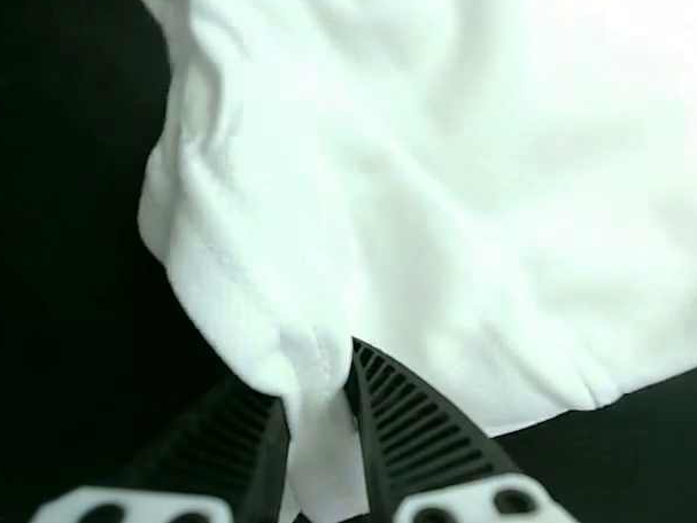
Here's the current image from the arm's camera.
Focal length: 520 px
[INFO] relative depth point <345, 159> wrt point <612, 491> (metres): -0.046
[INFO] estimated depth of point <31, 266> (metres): 0.128
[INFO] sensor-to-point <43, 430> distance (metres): 0.139
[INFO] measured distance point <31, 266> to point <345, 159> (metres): 0.081
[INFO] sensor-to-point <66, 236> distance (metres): 0.128
